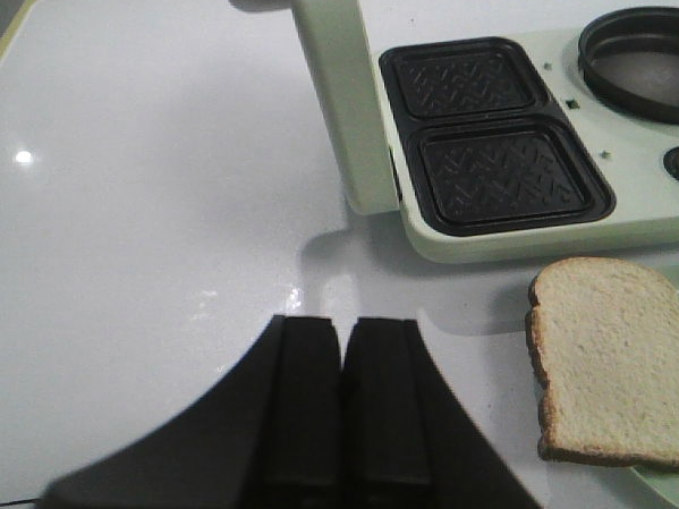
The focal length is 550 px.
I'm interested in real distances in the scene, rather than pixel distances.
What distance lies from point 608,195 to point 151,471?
0.390m

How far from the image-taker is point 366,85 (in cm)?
27.5

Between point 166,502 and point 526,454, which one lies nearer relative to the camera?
point 166,502

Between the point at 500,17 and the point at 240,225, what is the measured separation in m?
0.430

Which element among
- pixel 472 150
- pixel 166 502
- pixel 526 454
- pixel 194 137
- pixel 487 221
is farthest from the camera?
pixel 194 137

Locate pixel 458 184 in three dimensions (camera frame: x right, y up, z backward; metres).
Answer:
(0.090, 0.053, -0.416)

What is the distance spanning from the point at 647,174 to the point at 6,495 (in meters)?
0.472

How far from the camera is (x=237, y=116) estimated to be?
1.886ft

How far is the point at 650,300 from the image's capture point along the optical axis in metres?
0.359

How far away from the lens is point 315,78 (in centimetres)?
27.6

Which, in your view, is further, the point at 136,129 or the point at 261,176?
the point at 136,129

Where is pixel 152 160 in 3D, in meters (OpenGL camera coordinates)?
(-0.180, 0.091, -0.536)

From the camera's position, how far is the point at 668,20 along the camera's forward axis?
1.695ft

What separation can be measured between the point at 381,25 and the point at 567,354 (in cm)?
48.7

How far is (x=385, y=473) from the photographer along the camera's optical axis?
0.074 meters

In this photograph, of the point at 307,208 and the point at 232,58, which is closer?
the point at 307,208

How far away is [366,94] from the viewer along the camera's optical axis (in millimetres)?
279

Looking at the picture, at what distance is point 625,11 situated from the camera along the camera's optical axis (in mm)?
509

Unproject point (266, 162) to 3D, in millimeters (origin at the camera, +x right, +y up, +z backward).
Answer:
(-69, 87, -525)

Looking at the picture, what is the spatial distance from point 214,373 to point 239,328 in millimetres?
38

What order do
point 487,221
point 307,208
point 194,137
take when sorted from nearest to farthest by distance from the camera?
point 487,221, point 307,208, point 194,137

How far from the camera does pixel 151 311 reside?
42.3 cm

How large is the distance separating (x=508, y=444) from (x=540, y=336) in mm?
69
